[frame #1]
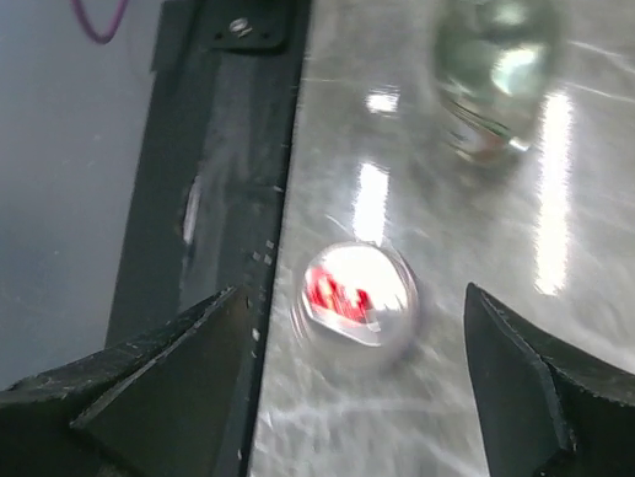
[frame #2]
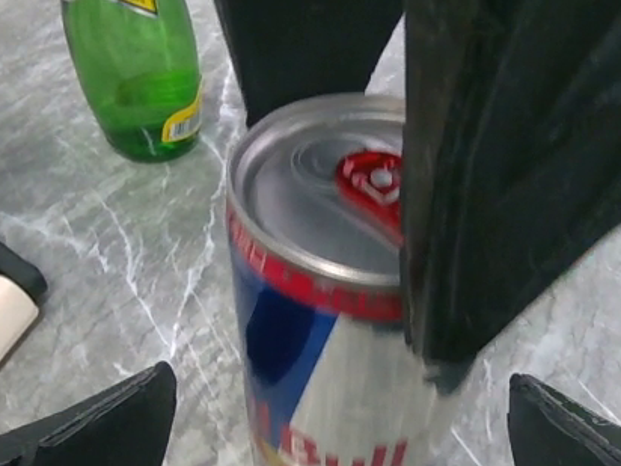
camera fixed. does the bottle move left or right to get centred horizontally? Right
